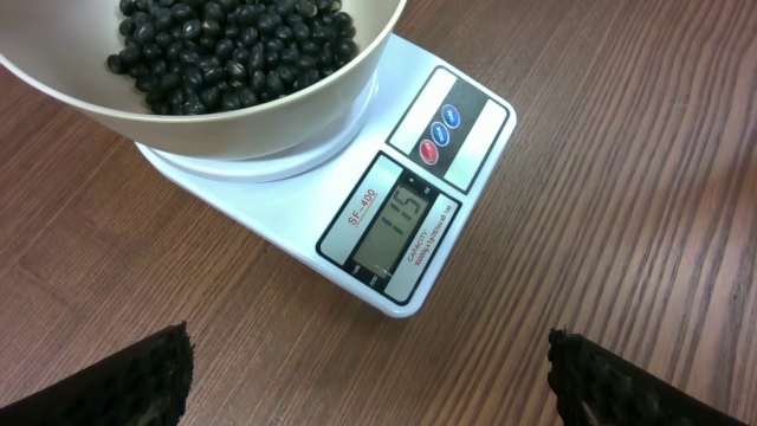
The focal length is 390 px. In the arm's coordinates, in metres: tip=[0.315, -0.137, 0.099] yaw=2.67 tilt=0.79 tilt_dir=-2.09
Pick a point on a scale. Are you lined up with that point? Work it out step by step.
Scale: at (361, 199)
Where the gripper would land if lowered vertically: (366, 349)
Error right in the picture ≈ -0.005 m
Error up in the picture ≈ 0.077 m
Picture right, in the arm's axes = (cos(yaw), sin(yaw)) = (cos(2.67), sin(2.67)) = (-0.891, 0.454)
Picture up, in the arm's axes = (-sin(yaw), cos(yaw)) = (-0.454, -0.891)
Move = error right · picture right + error up · picture up = -0.005 · (-0.891, 0.454) + 0.077 · (-0.454, -0.891) = (-0.031, -0.071) m
Target = tip + move = (0.315, -0.137) + (-0.031, -0.071) = (0.284, -0.208) m
Length of the move = √((-0.031)² + (-0.071)²) = 0.077 m
Lined up (within 0.02 m)? 0.077 ≥ 0.02, so no
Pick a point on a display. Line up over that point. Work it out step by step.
Display: at (400, 214)
Where the gripper would land if lowered vertically: (366, 349)
Error right in the picture ≈ 0.017 m
Error up in the picture ≈ 0.070 m
Picture right, in the arm's axes = (cos(yaw), sin(yaw)) = (cos(2.67), sin(2.67)) = (-0.891, 0.454)
Picture up, in the arm's axes = (-sin(yaw), cos(yaw)) = (-0.454, -0.891)
Move = error right · picture right + error up · picture up = 0.017 · (-0.891, 0.454) + 0.070 · (-0.454, -0.891) = (-0.047, -0.055) m
Target = tip + move = (0.315, -0.137) + (-0.047, -0.055) = (0.268, -0.192) m
Length of the move = √((-0.047)² + (-0.055)²) = 0.072 m
Lined up already (within 0.02 m)? 0.072 ≥ 0.02, so no
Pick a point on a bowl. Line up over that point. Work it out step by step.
Bowl: at (62, 37)
Where the gripper would land if lowered vertically: (366, 349)
Error right in the picture ≈ -0.142 m
Error up in the picture ≈ 0.131 m
Picture right, in the arm's axes = (cos(yaw), sin(yaw)) = (cos(2.67), sin(2.67)) = (-0.891, 0.454)
Picture up, in the arm's axes = (-sin(yaw), cos(yaw)) = (-0.454, -0.891)
Move = error right · picture right + error up · picture up = -0.142 · (-0.891, 0.454) + 0.131 · (-0.454, -0.891) = (0.067, -0.181) m
Target = tip + move = (0.315, -0.137) + (0.067, -0.181) = (0.382, -0.318) m
Length of the move = √(0.067² + (-0.181)²) = 0.193 m
Lined up already (within 0.02 m)? 0.193 ≥ 0.02, so no
